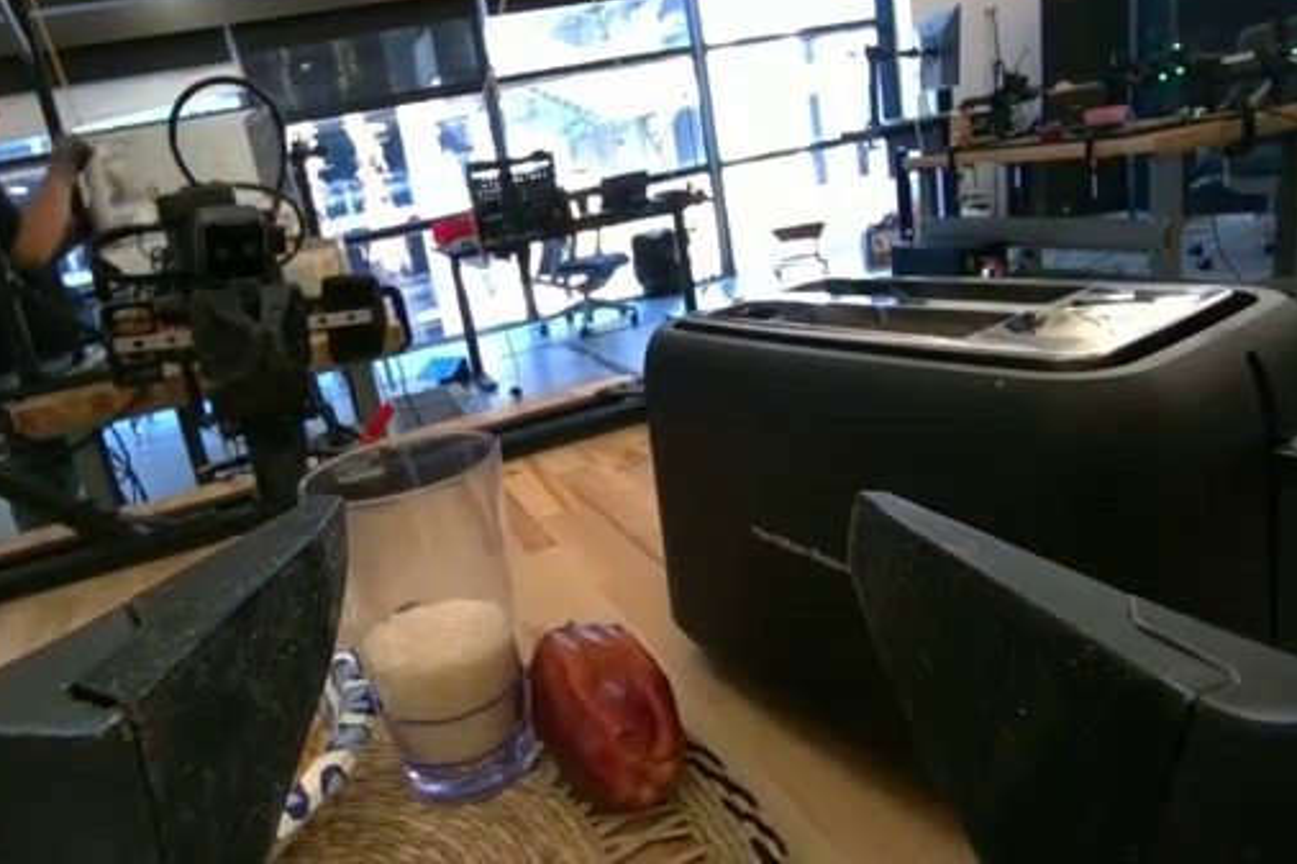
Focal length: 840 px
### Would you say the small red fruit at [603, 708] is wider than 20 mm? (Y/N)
Y

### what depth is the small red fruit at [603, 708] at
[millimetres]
323 mm

